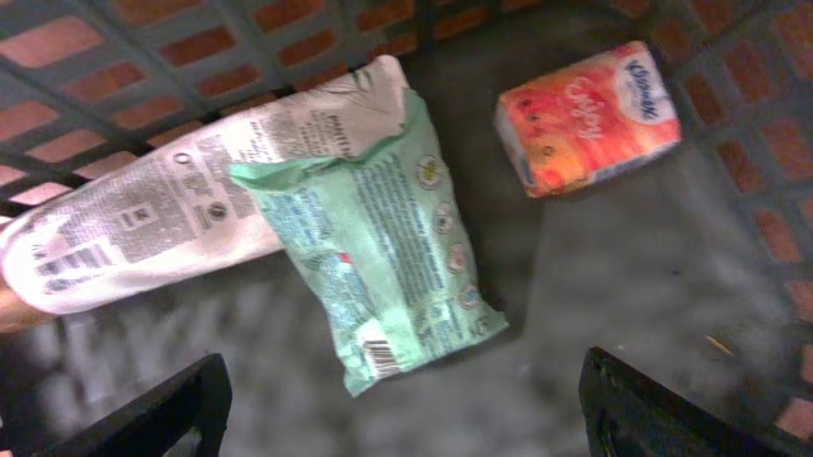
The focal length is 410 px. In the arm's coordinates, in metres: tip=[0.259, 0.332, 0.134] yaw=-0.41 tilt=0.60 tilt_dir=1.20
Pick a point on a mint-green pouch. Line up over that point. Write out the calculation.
Mint-green pouch: pixel (360, 213)
Spot straight below the gripper: (409, 339)
Offset right in the picture ≈ -0.018 m
Offset up in the picture ≈ 0.046 m
Picture right, in the arm's axes = (cos(yaw), sin(yaw)) = (cos(-0.41), sin(-0.41)) = (0.917, -0.399)
Picture up, in the arm's axes = (-sin(yaw), cos(yaw)) = (0.399, 0.917)
Move = offset right * picture right + offset up * picture up = -0.018 * (0.917, -0.399) + 0.046 * (0.399, 0.917) = (0.002, 0.049) m
Target = tip + move = (0.259, 0.332) + (0.002, 0.049) = (0.261, 0.381) m
Distance to move = sqrt(0.002^2 + 0.049^2) = 0.049 m
Lined up before moving (within 0.02 m)? 0.049 >= 0.02, so no
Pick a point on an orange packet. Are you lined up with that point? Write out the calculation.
Orange packet: pixel (586, 121)
Spot straight below the gripper: (409, 339)
Offset right in the picture ≈ 0.079 m
Offset up in the picture ≈ 0.096 m
Picture right, in the arm's axes = (cos(yaw), sin(yaw)) = (cos(-0.41), sin(-0.41)) = (0.917, -0.399)
Picture up, in the arm's axes = (-sin(yaw), cos(yaw)) = (0.399, 0.917)
Move = offset right * picture right + offset up * picture up = 0.079 * (0.917, -0.399) + 0.096 * (0.399, 0.917) = (0.111, 0.057) m
Target = tip + move = (0.259, 0.332) + (0.111, 0.057) = (0.370, 0.389) m
Distance to move = sqrt(0.111^2 + 0.057^2) = 0.125 m
Lined up (within 0.02 m)? 0.125 >= 0.02, so no
